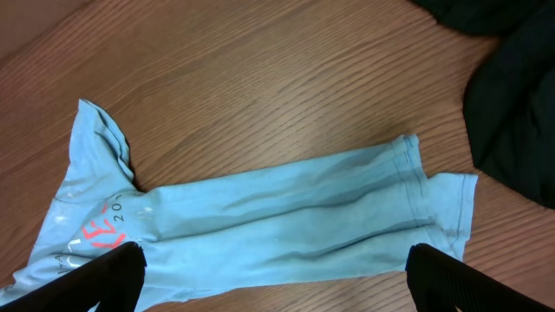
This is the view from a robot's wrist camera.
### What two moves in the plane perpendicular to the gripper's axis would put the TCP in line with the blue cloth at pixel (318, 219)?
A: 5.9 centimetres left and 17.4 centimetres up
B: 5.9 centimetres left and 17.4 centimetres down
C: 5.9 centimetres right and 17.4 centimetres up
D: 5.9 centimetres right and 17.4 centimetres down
D

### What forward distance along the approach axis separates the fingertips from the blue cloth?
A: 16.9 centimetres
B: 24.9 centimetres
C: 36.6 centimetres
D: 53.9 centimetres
B

